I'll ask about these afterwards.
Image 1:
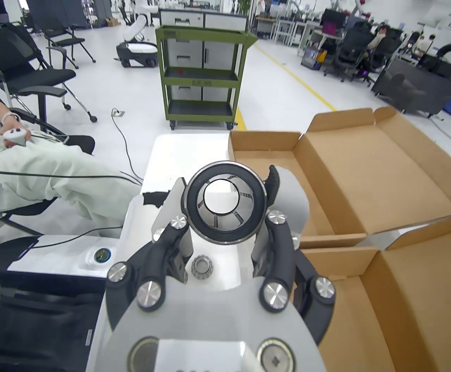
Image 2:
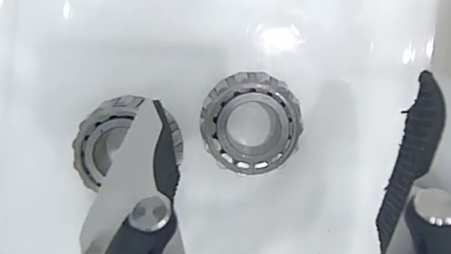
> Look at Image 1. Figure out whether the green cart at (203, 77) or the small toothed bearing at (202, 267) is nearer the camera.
It looks like the small toothed bearing is nearer.
